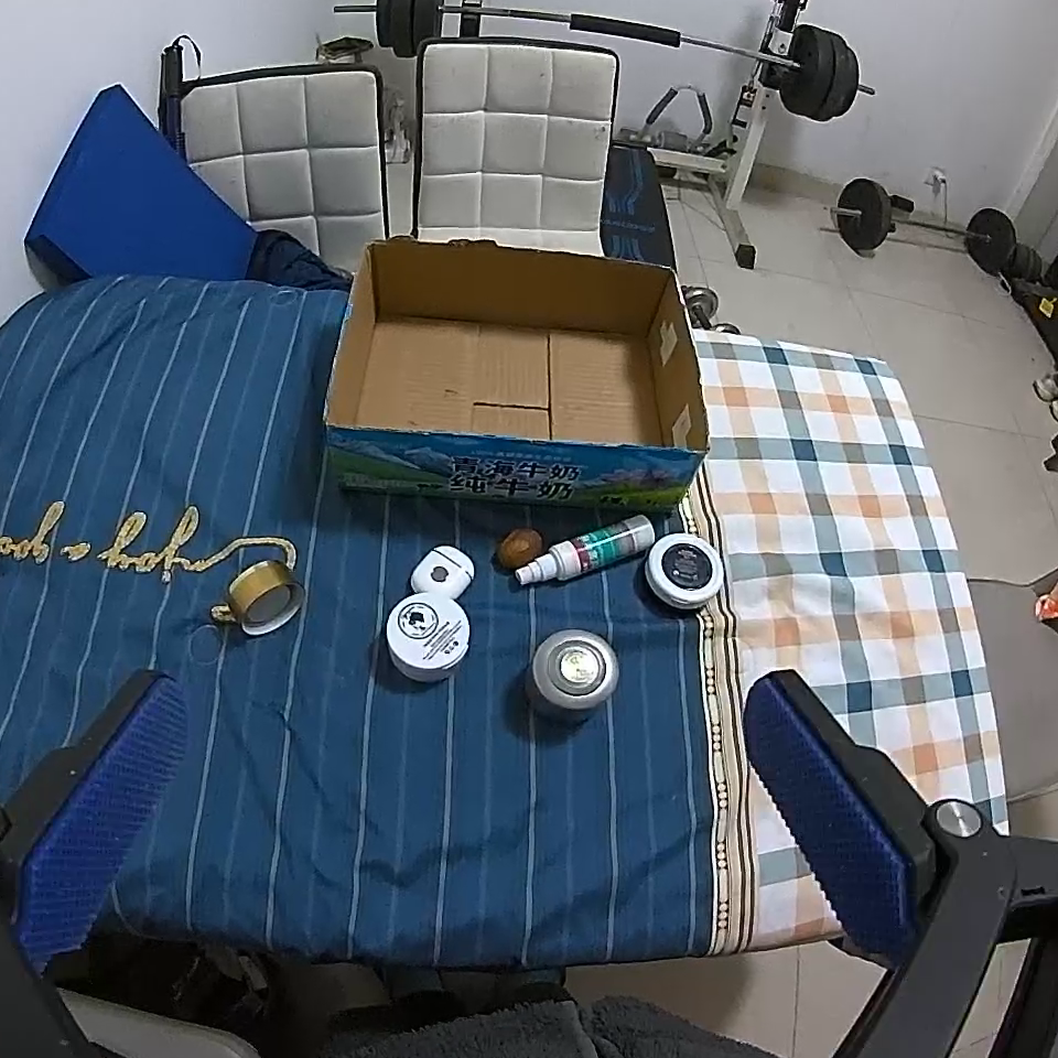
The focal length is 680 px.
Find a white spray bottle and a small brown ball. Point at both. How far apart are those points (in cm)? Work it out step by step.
White spray bottle: pixel (586, 547), depth ≈ 59.4 cm
Small brown ball: pixel (524, 547), depth ≈ 59.8 cm
Offset in the image plane ≈ 5.6 cm
Depth offset = 59.8 - 59.4 = 0.4 cm
Total distance = √(offset in the image plane² + depth offset²) = √(5.6² + 0.4²) = 5.6 cm
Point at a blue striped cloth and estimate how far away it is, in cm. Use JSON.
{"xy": [129, 497], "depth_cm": 61.4}
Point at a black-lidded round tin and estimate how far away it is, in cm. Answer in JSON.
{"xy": [682, 568], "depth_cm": 59.1}
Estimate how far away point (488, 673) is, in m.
0.549
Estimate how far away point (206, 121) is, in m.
1.025
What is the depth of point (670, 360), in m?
0.687
